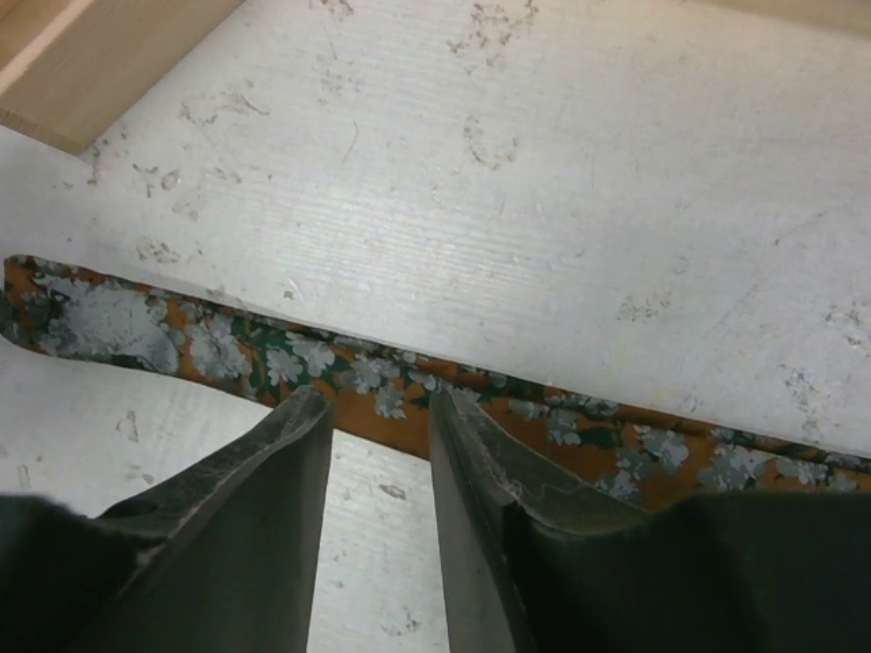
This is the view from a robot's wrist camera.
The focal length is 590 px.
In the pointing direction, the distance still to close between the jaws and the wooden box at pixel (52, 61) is 13.7 cm.
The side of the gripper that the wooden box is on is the left.
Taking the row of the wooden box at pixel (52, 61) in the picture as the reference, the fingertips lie below it.
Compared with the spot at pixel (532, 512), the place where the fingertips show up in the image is higher.
